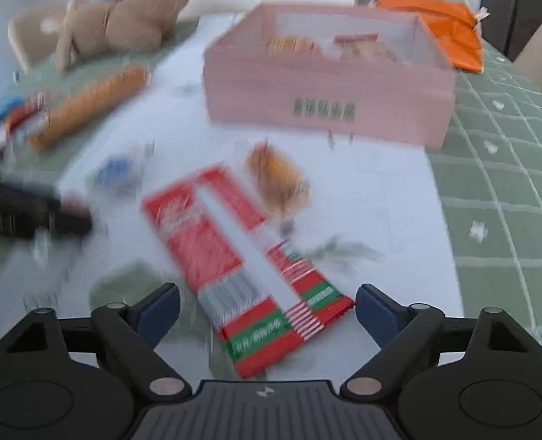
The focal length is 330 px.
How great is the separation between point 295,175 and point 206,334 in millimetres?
110

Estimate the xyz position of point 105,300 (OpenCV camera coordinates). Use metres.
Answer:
(-0.095, 0.047, 0.172)

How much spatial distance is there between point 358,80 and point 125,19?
1.266 feet

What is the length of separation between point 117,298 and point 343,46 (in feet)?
1.05

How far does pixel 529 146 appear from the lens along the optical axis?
254 millimetres

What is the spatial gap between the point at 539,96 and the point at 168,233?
0.50 metres

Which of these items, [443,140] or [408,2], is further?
[408,2]

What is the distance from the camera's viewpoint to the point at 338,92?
0.776ft

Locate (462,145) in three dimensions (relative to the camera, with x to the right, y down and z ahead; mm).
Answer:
(167, -63, 253)

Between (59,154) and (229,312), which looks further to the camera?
(59,154)

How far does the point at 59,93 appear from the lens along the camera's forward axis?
0.38m

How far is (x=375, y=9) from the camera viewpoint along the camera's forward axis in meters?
0.34

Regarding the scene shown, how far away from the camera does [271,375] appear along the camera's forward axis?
14.4 centimetres

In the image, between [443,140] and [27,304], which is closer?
[27,304]

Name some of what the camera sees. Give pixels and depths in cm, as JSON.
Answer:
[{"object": "open pink box", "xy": [324, 100], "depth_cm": 24.4}, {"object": "long red packet", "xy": [234, 252], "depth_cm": 17.9}]

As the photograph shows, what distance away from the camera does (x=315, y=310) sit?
157mm

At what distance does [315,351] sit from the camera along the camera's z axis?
0.15 metres

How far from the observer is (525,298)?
156 millimetres
